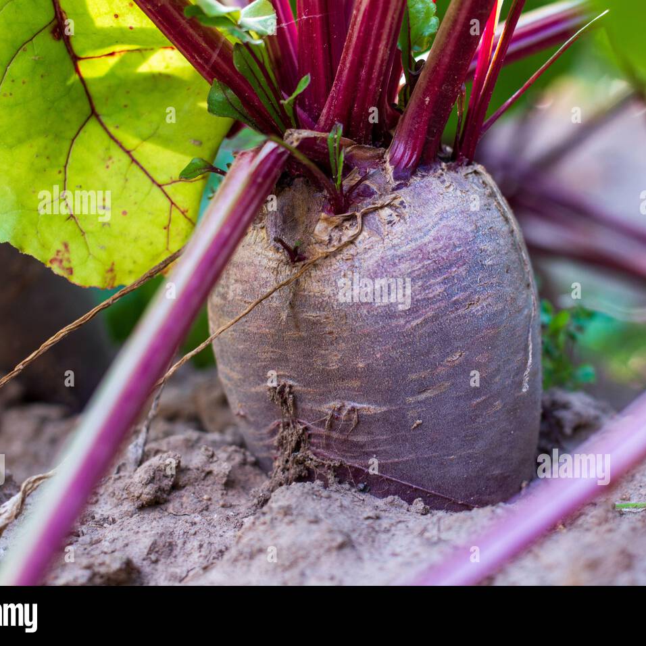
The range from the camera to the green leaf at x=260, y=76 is 32.0cm.
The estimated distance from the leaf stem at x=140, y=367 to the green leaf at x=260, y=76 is 10.5cm.
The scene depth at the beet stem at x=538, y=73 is 32.9cm.
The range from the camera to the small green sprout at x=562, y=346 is 42.5cm.
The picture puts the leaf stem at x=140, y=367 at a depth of 25.2cm.
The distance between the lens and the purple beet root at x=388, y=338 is 32.0cm.
